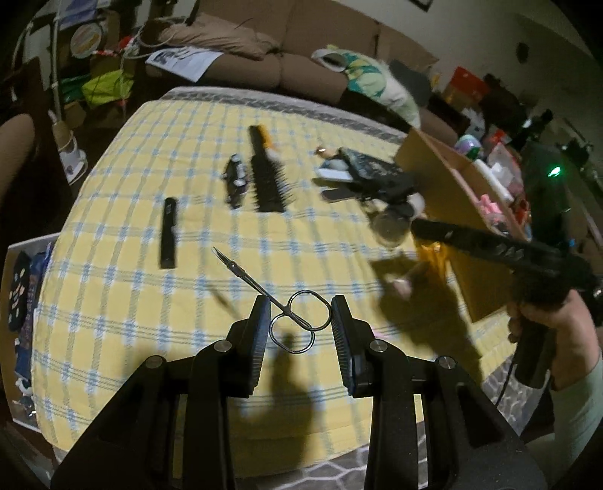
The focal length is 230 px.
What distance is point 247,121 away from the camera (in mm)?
355

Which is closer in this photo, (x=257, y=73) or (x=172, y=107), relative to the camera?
(x=172, y=107)

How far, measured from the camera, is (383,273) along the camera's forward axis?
0.812 feet

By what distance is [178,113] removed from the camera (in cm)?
32.1

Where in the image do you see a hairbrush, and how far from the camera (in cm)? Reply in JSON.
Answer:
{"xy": [266, 173], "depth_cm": 27.4}

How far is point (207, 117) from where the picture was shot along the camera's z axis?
0.334 meters

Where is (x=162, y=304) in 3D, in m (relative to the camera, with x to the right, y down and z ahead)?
(-0.109, 0.049, 0.158)

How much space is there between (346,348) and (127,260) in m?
0.192

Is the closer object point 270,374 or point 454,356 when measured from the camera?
point 270,374

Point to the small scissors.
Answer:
[281,307]

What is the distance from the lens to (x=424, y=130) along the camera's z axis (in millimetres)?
1111

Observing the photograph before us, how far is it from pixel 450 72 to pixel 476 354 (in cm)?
251.2

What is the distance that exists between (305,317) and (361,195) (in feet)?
0.656

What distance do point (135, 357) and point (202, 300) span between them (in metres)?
0.075

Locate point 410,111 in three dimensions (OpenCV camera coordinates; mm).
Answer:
(548, -651, 926)

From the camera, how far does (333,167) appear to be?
310 mm

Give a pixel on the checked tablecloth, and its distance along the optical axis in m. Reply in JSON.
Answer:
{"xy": [151, 302], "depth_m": 0.155}

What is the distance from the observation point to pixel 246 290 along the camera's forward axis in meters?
0.189

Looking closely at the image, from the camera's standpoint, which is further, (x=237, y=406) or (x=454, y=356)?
(x=454, y=356)

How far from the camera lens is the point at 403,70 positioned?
1.137 meters
